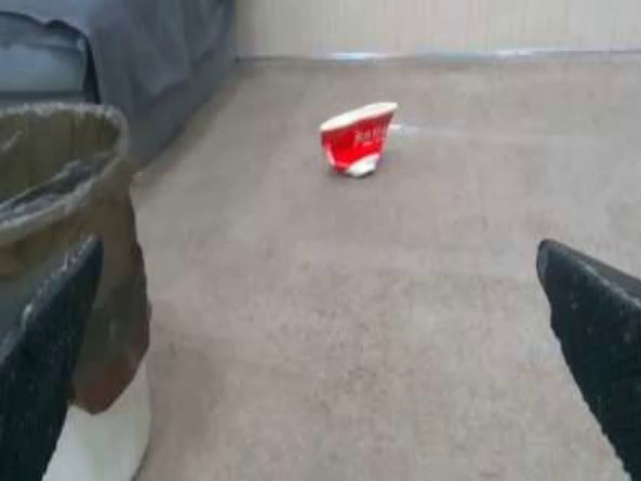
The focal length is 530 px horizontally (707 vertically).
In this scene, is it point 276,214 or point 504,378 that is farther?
point 276,214

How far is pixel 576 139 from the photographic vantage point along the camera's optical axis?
3.466ft

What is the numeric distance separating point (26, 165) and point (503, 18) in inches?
49.06

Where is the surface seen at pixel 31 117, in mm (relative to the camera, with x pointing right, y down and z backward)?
(-293, -94, -511)

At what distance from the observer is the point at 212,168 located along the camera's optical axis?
1023 mm

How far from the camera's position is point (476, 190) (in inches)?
36.16

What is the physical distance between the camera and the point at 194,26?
1.119m

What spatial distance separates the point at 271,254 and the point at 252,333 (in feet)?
0.496

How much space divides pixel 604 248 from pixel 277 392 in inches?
19.74

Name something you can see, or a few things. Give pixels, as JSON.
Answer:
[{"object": "trash can", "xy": [103, 320]}]

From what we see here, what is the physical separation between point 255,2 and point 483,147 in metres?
0.760

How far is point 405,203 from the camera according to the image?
0.895 m

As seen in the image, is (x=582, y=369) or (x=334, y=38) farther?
(x=334, y=38)

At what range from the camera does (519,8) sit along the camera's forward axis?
1.416 metres

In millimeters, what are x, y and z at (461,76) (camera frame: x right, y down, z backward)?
(340, -300, -1353)

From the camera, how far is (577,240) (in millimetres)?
804

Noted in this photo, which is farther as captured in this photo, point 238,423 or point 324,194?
point 324,194

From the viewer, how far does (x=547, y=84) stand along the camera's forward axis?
1.284 m
